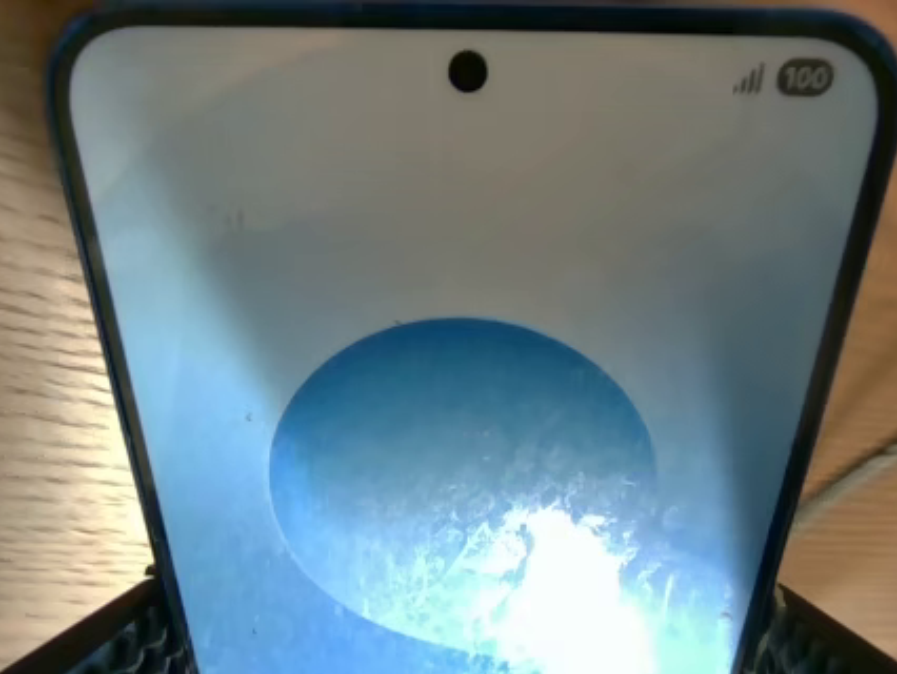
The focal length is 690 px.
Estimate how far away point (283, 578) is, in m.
0.082
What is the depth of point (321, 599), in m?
0.084
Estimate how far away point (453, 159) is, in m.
0.062
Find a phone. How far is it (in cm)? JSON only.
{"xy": [474, 230], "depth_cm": 6.5}
